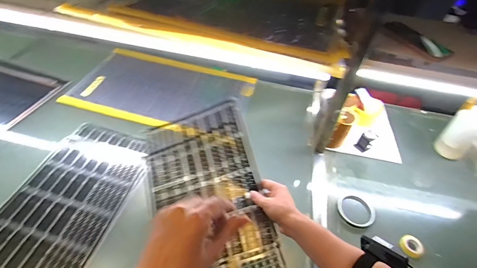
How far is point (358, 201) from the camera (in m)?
0.679
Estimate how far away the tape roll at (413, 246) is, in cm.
64.1
